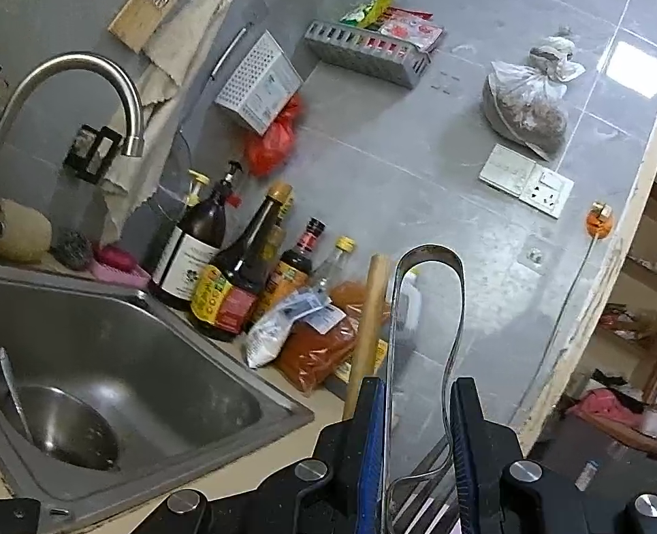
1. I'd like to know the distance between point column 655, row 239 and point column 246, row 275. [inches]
My estimate is 83.2 in.
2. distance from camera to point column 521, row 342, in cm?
Point column 521, row 342 sits about 67.5 cm away.
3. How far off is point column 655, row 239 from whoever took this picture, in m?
Somewhere near 1.699 m.
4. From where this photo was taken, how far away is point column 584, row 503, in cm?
I'd say 5.8 cm.
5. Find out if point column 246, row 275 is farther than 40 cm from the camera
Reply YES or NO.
YES
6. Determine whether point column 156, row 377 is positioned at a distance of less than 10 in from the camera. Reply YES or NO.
NO
